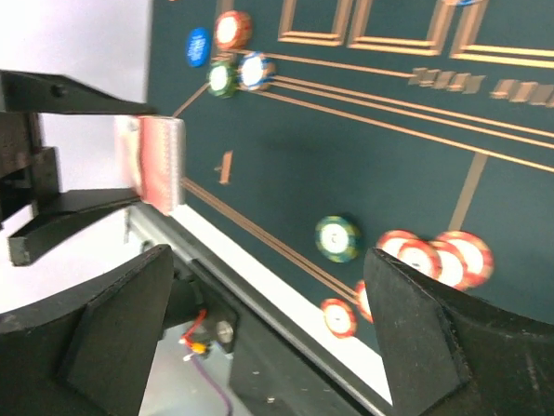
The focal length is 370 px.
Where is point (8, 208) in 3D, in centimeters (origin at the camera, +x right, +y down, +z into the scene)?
(-18.5, 0.0, 24.8)

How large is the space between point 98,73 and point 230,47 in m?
0.319

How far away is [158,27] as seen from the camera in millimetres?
576

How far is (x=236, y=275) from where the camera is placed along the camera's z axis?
481 millimetres

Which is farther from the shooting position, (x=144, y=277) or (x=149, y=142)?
(x=149, y=142)

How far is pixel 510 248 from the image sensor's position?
9.28 inches

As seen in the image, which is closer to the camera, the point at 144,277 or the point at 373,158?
the point at 144,277

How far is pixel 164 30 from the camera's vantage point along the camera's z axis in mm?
561

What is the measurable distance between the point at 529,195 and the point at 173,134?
0.748ft

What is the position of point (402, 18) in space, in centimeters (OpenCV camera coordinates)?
(9.5, -14.4, 27.6)

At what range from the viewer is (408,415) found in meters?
0.101

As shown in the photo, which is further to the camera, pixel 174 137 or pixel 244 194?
pixel 244 194

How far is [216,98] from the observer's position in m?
0.473

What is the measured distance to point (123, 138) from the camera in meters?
0.309

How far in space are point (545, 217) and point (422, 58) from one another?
0.449 ft

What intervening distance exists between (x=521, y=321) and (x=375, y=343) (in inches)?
10.59

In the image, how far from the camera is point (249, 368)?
0.473m

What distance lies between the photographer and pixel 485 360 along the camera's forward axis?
65 millimetres

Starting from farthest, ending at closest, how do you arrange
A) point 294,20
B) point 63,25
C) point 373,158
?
point 63,25 > point 294,20 > point 373,158

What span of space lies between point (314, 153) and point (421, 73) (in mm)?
121

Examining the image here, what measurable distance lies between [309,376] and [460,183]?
0.859 ft

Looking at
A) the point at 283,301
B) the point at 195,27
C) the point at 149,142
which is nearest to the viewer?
the point at 149,142

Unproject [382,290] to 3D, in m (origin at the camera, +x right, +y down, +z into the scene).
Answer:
(0.036, 0.029, 0.126)
